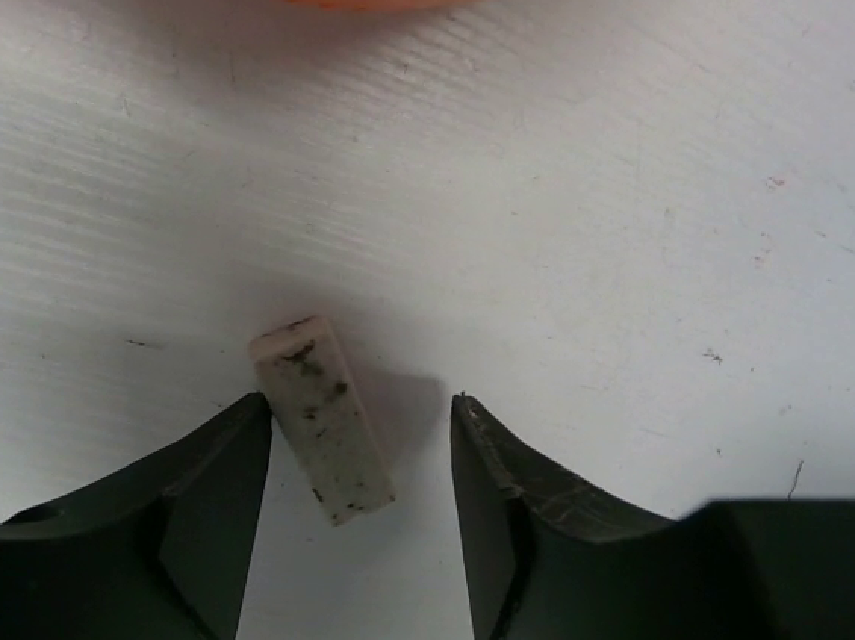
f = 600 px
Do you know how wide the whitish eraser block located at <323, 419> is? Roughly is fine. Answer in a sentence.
Width-wise, the whitish eraser block located at <323, 419> comes in at 2 centimetres.
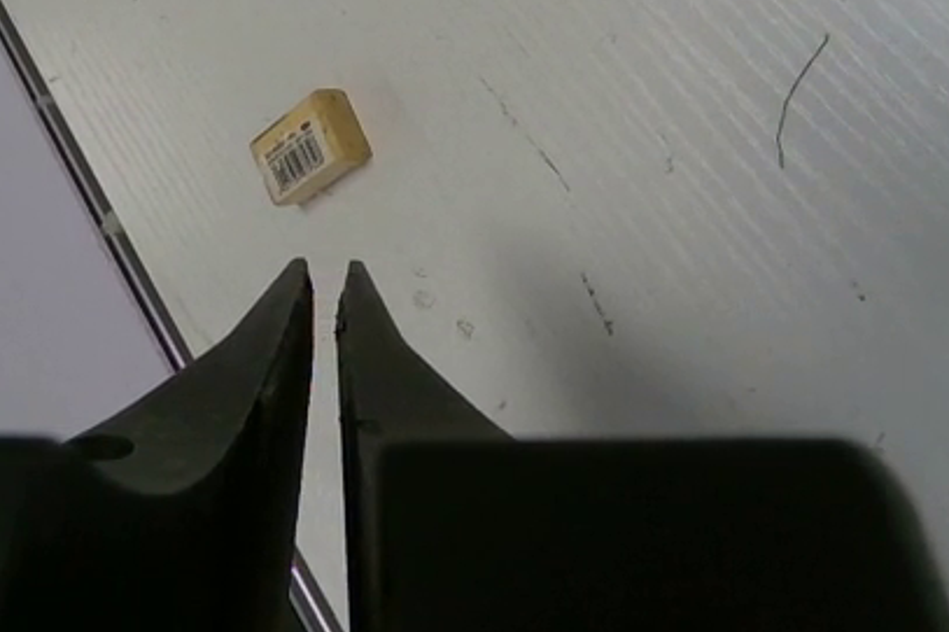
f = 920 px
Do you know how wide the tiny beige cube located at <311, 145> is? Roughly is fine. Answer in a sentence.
Width-wise, the tiny beige cube located at <311, 145> comes in at 3 centimetres.
